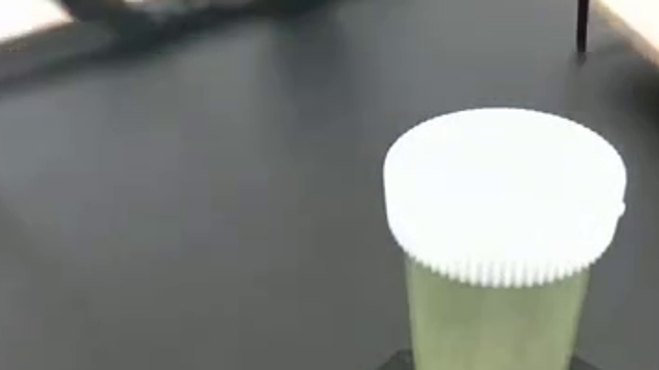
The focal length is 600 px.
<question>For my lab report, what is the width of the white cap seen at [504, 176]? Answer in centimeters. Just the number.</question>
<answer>2.9</answer>
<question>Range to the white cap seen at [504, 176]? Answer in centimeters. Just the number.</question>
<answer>7.5</answer>
